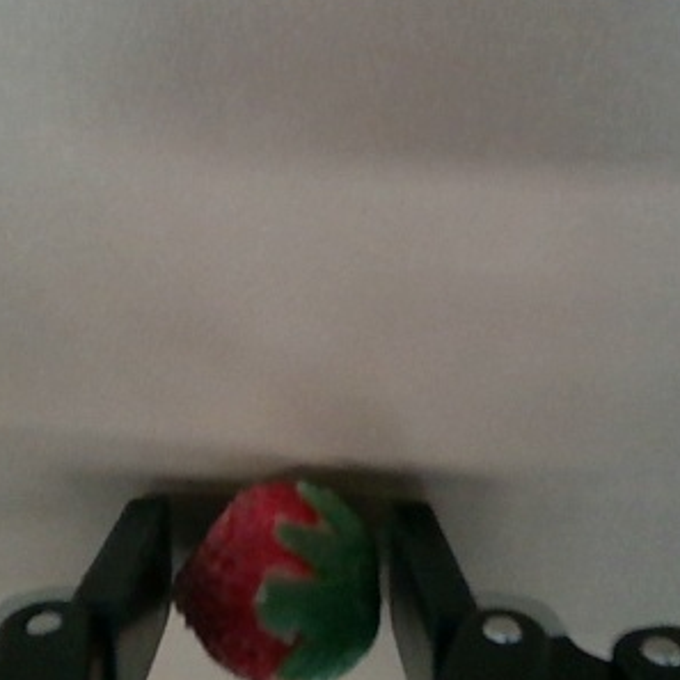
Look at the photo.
The estimated width of the strawberry @ 280,582 is one inch.
Measured from the camera, the strawberry @ 280,582 is five inches away.
